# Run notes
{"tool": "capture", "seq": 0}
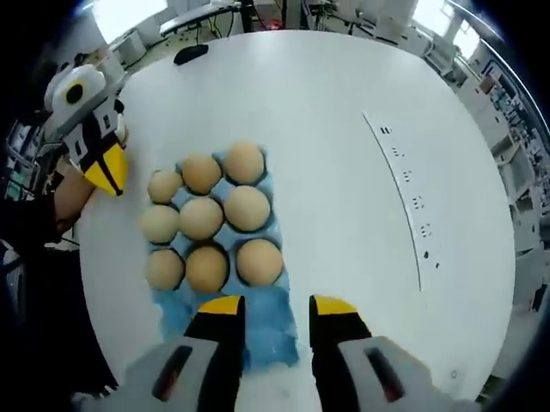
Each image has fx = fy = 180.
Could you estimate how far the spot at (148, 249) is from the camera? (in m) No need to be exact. 0.16
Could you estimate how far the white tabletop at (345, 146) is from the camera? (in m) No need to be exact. 0.23
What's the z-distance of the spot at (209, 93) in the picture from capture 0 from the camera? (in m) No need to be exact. 0.26
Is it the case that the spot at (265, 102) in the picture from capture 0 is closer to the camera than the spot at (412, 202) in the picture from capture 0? Nope
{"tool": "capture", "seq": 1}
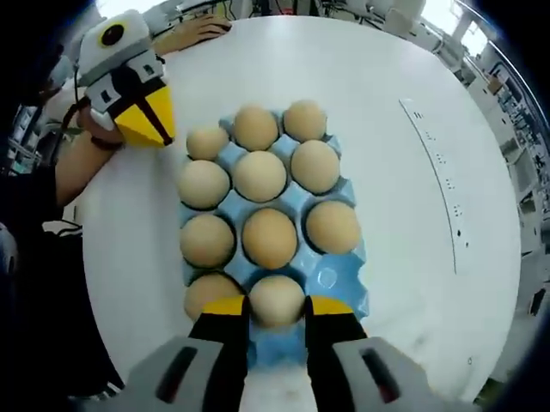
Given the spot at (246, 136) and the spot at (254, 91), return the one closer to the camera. spot at (246, 136)
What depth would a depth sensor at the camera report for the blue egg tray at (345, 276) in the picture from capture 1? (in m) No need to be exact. 0.14
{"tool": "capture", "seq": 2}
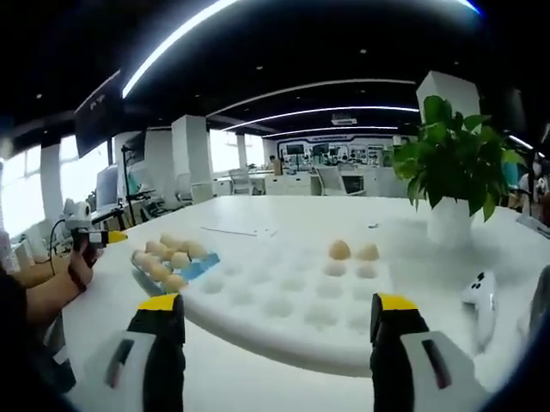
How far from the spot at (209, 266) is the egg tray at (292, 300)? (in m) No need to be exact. 0.18
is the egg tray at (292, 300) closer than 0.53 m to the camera Yep
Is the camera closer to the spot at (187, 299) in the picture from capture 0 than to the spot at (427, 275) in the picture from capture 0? Yep
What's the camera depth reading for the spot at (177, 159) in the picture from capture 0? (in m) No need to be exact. 0.22
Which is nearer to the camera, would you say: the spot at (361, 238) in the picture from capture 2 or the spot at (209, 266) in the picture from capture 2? spot at (209, 266) in the picture from capture 2
